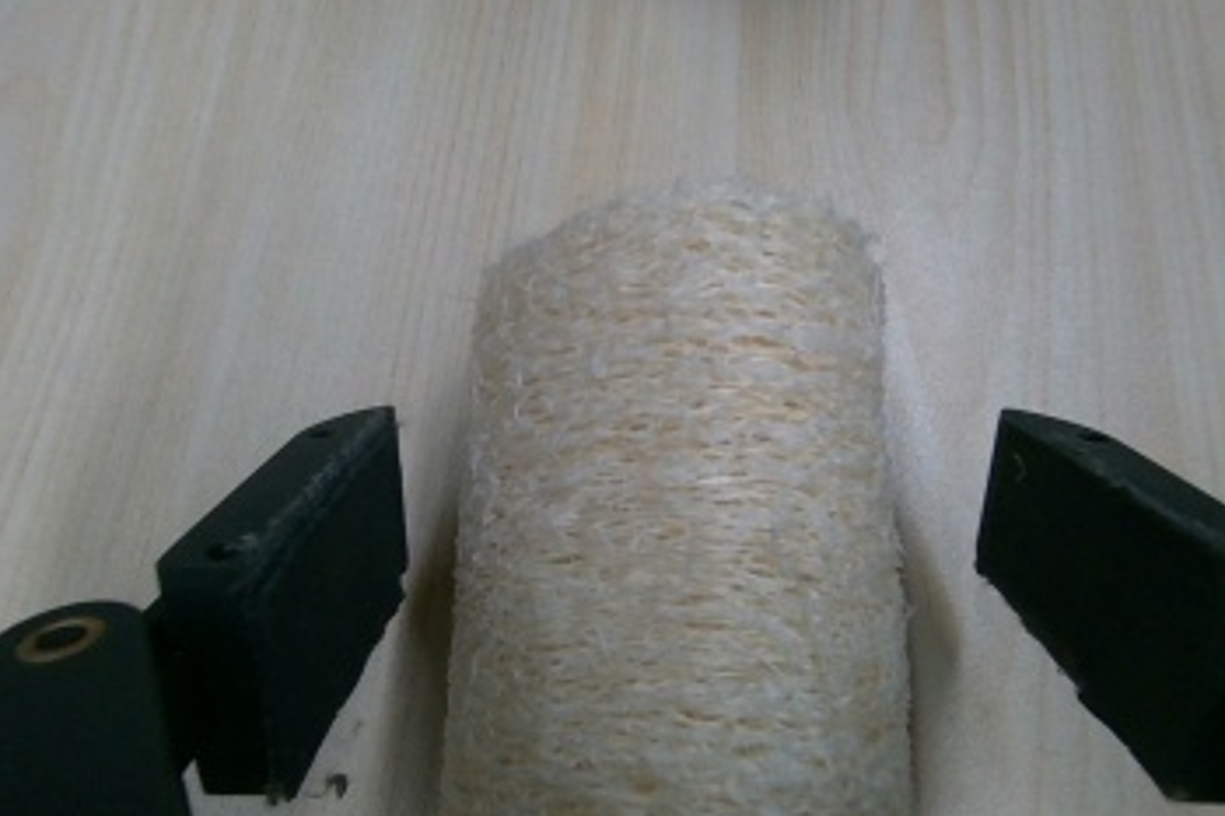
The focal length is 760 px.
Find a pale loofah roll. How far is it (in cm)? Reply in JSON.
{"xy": [680, 688], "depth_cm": 6.1}
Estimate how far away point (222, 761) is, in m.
0.065
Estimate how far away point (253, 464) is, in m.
0.115
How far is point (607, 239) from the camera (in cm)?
7.4
